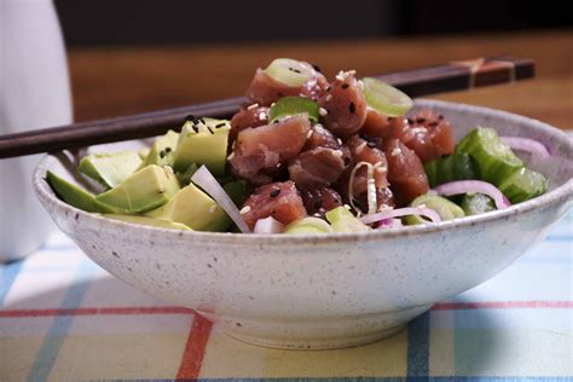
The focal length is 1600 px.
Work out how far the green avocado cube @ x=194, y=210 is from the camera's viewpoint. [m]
0.542 meters.
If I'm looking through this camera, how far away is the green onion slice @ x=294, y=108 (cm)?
55.8 centimeters.
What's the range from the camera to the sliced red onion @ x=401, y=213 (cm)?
54.6 centimeters.
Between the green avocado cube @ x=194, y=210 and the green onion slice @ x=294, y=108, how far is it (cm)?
5.2 centimeters.
